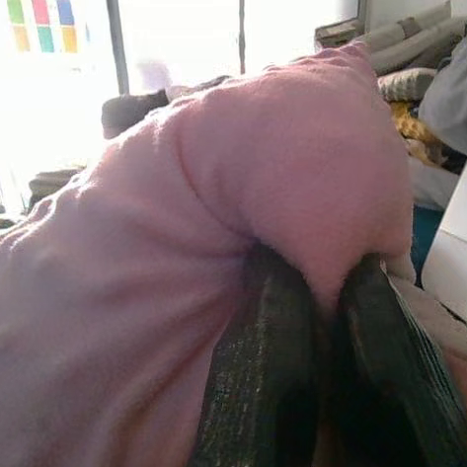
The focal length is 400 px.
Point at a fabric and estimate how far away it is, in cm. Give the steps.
Location: (409, 84)
Edges: (407, 69), (407, 101)
Span in the image = 101 − 69 = 32 px
Physical span ≈ 6.3 cm
Depth = focal length × physical span / span in the image = 400 × 6.3 / 32 = 78.8 cm
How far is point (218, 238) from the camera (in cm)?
9.1
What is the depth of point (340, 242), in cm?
7.5
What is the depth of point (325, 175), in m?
0.079
